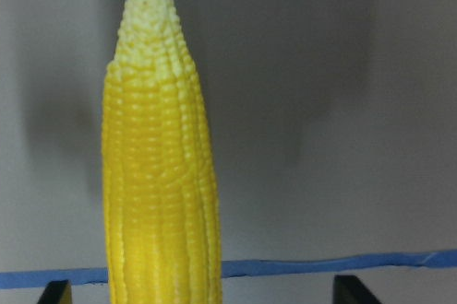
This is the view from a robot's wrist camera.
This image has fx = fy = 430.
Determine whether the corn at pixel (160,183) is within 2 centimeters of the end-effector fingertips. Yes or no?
no
